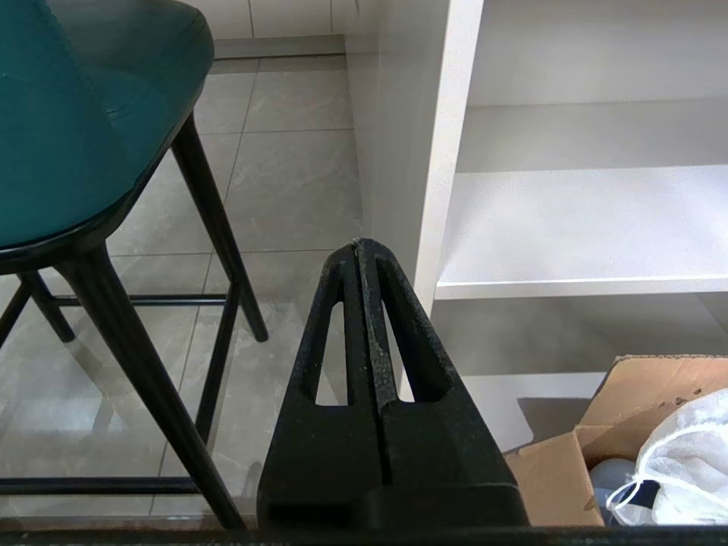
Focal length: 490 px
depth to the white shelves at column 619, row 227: 45.9 centimeters
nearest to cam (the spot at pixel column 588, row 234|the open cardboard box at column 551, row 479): the spot at pixel column 588, row 234
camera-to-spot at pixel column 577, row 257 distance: 42.7 centimeters
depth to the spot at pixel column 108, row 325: 41.5 centimeters
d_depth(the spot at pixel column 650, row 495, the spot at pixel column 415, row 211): 12.9 centimeters
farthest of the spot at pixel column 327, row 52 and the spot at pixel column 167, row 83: the spot at pixel column 327, row 52
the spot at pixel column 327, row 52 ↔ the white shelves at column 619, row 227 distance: 173.5 centimeters
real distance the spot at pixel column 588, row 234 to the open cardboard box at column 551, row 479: 27.5 centimeters
